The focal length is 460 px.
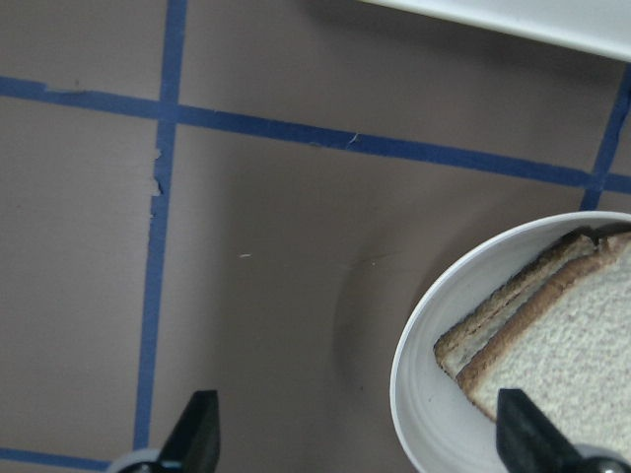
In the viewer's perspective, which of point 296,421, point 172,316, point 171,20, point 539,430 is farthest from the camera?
point 296,421

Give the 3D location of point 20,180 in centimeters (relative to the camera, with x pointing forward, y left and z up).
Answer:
(25.1, 16.4, 3.2)

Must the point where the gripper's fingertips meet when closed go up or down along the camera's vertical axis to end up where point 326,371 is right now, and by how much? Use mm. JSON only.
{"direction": "down", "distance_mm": 27}

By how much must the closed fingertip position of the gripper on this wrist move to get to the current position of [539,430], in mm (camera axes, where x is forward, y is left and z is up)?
(-42, -45, 8)

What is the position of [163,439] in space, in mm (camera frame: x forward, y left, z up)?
(302, 103, -134)

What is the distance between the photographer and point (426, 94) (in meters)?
0.242

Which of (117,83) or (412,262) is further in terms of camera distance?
(412,262)

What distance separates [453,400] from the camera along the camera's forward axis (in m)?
0.291

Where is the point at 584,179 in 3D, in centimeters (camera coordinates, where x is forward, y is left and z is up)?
(25.6, -14.9, 3.3)

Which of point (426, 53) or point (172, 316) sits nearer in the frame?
point (426, 53)

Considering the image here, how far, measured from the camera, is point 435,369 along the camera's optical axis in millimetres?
284

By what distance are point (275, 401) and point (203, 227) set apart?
12.3cm

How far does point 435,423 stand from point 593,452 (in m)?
0.094

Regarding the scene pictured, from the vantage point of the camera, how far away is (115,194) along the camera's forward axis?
254 mm

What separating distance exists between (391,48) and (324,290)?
0.453 ft

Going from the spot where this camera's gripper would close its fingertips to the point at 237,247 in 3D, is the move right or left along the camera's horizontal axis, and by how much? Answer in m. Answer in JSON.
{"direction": "left", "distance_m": 0.059}

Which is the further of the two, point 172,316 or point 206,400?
point 172,316

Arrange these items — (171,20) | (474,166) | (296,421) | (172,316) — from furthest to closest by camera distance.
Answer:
(296,421)
(172,316)
(474,166)
(171,20)

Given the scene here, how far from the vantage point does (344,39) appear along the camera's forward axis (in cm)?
23.3

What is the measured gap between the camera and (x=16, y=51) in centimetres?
23.2

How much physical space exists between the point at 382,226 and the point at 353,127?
58mm

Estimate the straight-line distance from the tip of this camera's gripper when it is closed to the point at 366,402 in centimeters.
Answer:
14.6

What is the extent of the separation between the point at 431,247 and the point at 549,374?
98 millimetres

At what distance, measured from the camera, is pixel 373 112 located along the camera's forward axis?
24.4 cm

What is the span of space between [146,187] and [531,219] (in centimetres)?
21.9

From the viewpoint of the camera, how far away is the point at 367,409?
29.8 cm

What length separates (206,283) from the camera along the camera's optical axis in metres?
0.271
